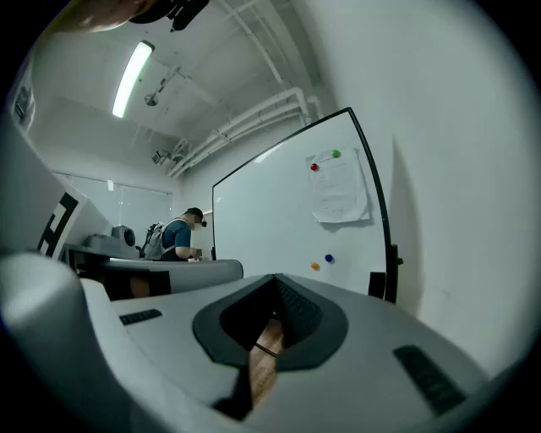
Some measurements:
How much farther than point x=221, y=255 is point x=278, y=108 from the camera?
By about 44.8 centimeters.
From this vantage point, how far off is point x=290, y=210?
Roughly 58.0 centimeters from the viewpoint.
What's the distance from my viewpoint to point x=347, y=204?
Depth: 41.7 centimeters.
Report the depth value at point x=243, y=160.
Close to 190.9 centimeters.
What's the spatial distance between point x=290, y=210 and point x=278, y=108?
Looks like 161.9 centimeters.
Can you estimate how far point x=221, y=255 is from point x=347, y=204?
Roughly 94.6 centimeters.
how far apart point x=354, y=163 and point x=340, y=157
Somewhere around 6.2 centimeters.
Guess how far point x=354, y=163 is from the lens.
About 40.4 centimeters.
